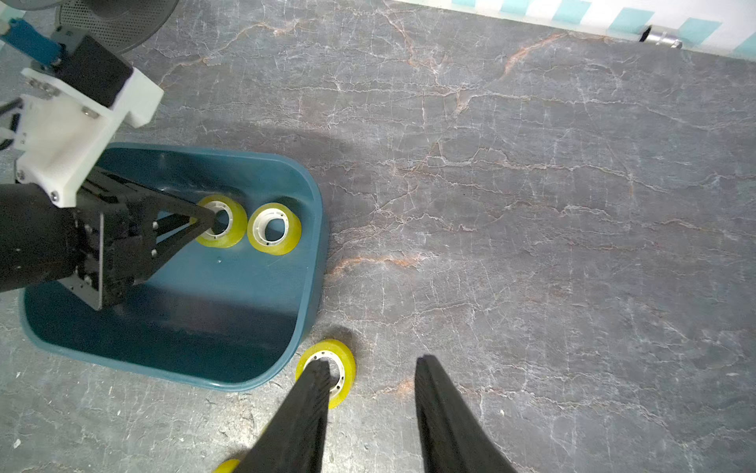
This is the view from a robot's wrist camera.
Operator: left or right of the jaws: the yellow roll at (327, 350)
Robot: left
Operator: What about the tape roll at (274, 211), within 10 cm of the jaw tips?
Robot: no
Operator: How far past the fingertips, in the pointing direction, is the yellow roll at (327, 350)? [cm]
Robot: 9.6
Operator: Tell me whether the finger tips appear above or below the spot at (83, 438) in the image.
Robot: above
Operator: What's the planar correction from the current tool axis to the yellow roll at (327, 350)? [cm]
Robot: left 4.0, then down 9.7
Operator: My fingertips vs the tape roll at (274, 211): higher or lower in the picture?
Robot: lower
